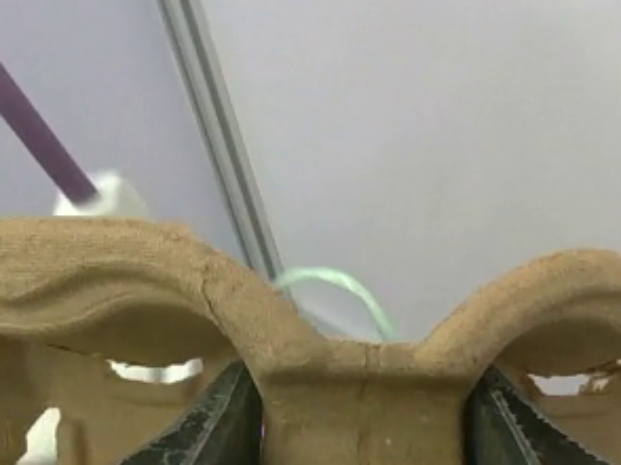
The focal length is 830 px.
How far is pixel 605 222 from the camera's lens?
1.638ft

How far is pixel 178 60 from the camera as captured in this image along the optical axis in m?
0.823

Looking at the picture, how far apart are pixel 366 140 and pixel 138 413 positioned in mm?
529

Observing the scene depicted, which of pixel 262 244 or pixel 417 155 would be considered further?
pixel 262 244

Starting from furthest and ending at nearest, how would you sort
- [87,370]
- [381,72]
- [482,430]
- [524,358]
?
[381,72] > [87,370] > [524,358] > [482,430]

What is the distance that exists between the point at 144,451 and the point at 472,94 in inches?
18.82

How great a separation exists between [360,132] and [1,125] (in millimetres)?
322

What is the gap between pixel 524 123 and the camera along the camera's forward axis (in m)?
0.521

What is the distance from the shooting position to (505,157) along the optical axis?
1.800ft

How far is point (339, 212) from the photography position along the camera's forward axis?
0.773 m

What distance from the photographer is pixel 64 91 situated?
77.7cm

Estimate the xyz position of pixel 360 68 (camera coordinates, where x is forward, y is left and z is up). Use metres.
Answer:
(0.641, -0.039, 0.126)

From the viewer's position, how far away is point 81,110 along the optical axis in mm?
789

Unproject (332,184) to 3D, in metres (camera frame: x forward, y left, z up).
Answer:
(0.757, -0.021, 0.043)

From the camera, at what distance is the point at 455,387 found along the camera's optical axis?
122mm

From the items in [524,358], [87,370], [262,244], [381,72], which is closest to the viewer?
[524,358]

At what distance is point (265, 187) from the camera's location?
87.6cm

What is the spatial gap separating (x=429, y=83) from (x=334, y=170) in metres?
0.180

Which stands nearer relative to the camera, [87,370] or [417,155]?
[87,370]

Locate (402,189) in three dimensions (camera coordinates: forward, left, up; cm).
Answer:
(66.7, -7.5, 3.5)

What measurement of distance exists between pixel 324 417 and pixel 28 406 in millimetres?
76

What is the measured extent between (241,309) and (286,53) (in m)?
0.618

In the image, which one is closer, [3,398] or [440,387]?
[440,387]
